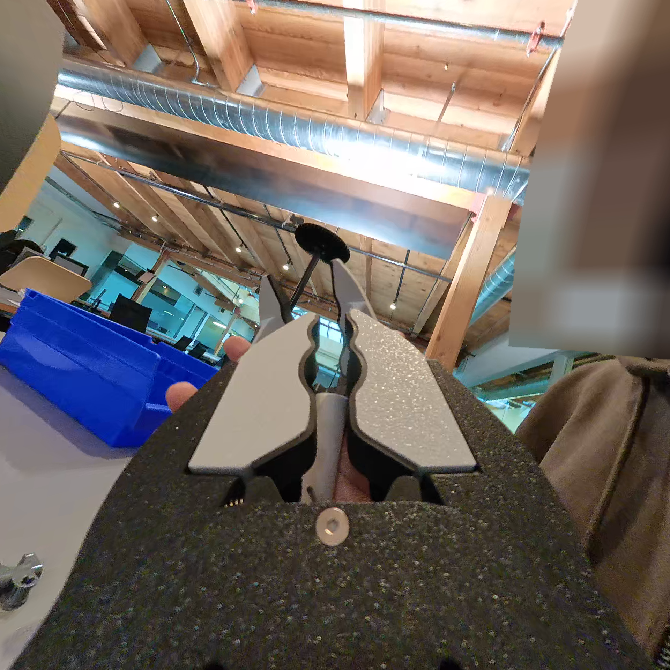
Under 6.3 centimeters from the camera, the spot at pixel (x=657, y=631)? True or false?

false

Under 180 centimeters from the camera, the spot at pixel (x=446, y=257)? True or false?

false

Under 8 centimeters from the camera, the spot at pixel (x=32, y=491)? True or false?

false

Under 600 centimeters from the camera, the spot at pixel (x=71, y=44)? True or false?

true

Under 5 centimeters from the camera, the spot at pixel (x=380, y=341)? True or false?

false

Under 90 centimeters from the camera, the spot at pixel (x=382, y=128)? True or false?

false

